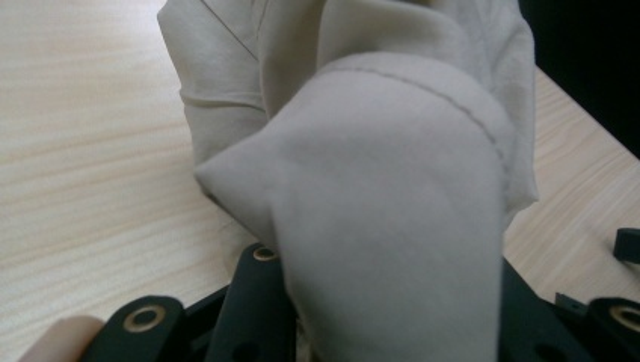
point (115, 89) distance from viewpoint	7 in
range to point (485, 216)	2 in
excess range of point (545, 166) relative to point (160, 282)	5 in
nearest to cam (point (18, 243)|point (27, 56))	Point (18, 243)
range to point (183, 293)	6 in
